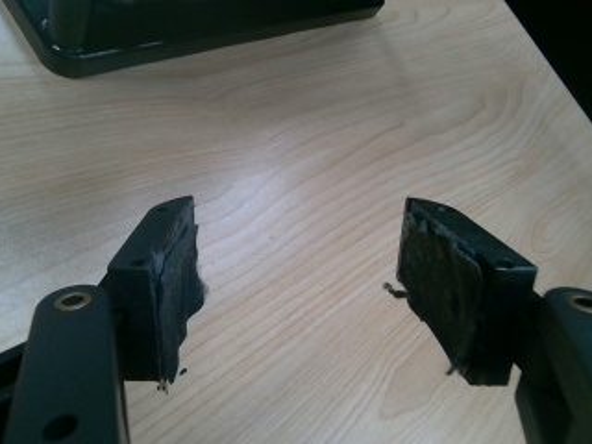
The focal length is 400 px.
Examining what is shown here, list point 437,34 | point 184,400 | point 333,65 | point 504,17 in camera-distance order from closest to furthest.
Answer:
point 184,400 < point 333,65 < point 437,34 < point 504,17

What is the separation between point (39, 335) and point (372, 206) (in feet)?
0.68

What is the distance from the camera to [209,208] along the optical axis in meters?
0.18

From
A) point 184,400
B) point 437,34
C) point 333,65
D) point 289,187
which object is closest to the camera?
point 184,400

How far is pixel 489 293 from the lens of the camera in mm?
74

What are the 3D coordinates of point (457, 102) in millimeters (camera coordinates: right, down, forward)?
(135, -101, 351)

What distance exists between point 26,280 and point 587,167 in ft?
1.68

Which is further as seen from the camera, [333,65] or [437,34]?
[437,34]

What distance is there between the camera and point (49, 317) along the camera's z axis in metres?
0.06

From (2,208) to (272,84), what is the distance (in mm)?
158

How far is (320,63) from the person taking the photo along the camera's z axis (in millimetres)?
271

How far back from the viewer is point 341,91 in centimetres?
27.1

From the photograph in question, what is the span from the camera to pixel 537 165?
1.259ft

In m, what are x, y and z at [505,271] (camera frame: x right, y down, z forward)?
(0.036, 0.008, 0.073)

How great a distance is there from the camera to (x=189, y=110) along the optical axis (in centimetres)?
19.8

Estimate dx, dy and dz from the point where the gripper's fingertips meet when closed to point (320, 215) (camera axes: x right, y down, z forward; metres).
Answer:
(0.014, -0.011, 0.104)

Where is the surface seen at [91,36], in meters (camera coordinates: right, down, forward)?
(-0.091, -0.083, 0.171)

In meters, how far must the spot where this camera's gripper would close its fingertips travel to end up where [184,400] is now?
0.08

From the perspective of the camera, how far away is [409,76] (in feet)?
1.07

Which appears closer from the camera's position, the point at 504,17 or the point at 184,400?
the point at 184,400

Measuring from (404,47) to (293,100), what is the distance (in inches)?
5.98

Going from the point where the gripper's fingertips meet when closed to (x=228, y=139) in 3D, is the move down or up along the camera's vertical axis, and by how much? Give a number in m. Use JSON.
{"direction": "up", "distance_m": 0.050}

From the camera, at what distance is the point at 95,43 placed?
17.0cm

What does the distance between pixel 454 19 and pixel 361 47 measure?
0.567ft

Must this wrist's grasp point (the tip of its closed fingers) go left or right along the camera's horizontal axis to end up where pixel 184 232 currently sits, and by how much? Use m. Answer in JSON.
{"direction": "left", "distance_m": 0.025}

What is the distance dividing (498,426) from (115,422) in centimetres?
24.2

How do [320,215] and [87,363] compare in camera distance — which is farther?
[320,215]
